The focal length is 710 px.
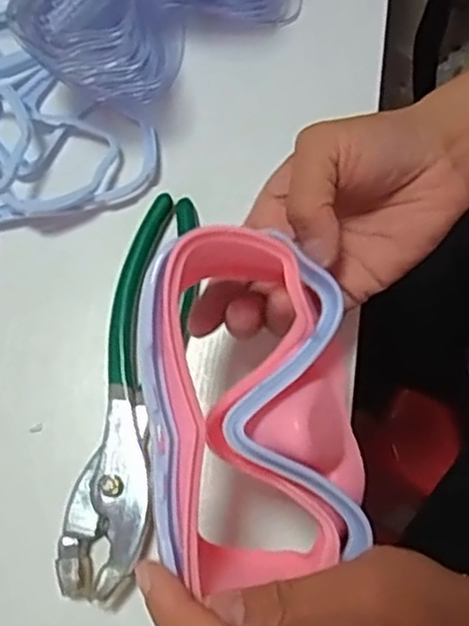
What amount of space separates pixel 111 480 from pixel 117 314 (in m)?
0.083

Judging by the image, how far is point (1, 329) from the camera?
1.254 ft

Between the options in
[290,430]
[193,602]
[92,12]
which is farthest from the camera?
[92,12]

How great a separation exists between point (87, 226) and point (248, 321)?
13.5 cm

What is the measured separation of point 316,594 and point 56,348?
7.63 inches

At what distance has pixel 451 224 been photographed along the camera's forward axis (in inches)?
12.37

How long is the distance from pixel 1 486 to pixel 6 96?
219mm

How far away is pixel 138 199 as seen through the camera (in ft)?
1.293

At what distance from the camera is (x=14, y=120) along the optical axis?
0.422 meters

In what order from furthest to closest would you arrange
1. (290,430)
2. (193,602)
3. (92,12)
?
(92,12) > (290,430) > (193,602)

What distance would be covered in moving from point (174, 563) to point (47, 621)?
12.6cm

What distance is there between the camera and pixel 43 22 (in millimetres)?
349

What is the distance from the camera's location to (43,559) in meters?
0.346

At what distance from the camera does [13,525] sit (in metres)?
0.353

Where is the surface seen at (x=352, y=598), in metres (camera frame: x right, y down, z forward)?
(0.040, 0.097, 0.241)

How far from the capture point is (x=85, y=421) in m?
0.359

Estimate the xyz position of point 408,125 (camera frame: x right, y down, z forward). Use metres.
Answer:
(0.077, -0.083, 0.308)

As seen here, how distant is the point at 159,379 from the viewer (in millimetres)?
257

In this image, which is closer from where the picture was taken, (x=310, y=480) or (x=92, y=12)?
(x=310, y=480)

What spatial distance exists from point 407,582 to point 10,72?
0.343 meters

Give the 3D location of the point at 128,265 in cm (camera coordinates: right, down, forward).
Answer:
(-5.5, -2.5, 37.5)
